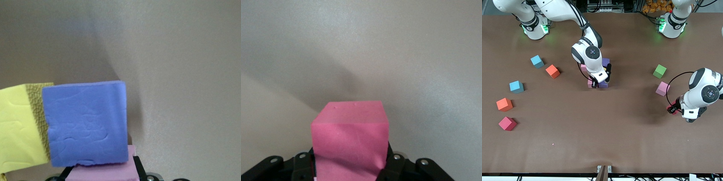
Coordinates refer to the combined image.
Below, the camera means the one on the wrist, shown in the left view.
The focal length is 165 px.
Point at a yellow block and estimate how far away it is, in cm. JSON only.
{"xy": [9, 131], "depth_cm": 11.7}
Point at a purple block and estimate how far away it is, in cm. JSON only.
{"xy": [86, 127], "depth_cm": 11.9}
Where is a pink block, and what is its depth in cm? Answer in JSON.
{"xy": [101, 180], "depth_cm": 11.2}
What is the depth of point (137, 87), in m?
0.17
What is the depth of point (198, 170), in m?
0.19
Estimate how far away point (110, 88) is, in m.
0.12
